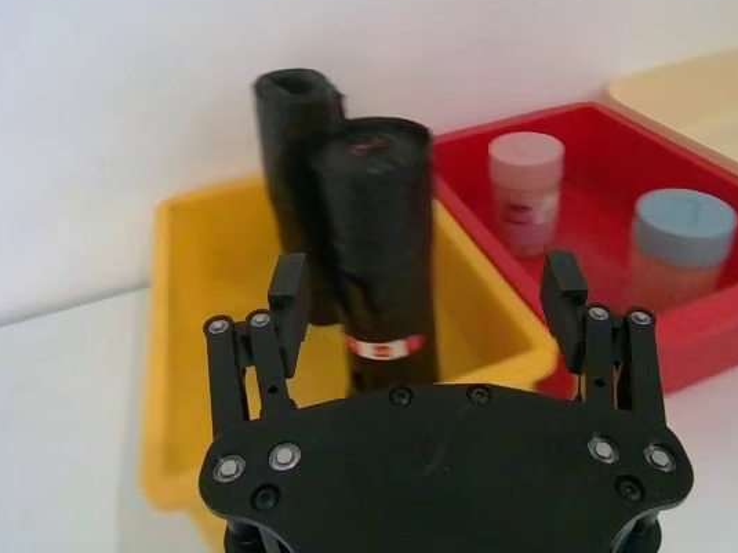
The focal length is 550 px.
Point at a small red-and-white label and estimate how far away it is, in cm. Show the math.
Pixel: (384, 345)
Endpoints: (352, 350), (421, 347)
Span in the image = sqrt((421 - 352)^2 + (350 - 347)^2) = 69 px
Physical span: about 3.2 cm
Depth = focal length * physical span / span in the image = 550 * 3.2 / 69 = 25.5 cm
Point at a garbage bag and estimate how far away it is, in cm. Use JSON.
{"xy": [374, 236], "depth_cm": 21.2}
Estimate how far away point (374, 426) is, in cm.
10.9
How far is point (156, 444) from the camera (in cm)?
21.3
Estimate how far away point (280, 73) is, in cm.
30.5
